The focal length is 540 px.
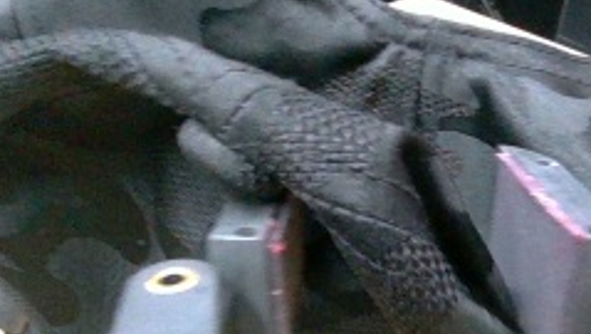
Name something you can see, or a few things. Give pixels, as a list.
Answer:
- cloth (204,38)

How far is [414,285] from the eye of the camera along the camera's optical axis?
87 mm

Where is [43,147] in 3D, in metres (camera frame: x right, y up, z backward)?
(-0.061, 0.005, -0.139)

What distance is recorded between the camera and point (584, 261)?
0.235 ft

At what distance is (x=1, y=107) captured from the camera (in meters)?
0.104

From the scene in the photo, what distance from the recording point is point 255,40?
0.127m

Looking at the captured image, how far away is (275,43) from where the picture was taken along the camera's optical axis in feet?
0.422

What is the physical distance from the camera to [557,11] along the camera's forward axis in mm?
1442

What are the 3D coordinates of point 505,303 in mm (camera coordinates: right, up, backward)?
(37, -24, -91)

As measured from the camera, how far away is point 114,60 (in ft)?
0.323

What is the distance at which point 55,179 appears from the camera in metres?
0.142
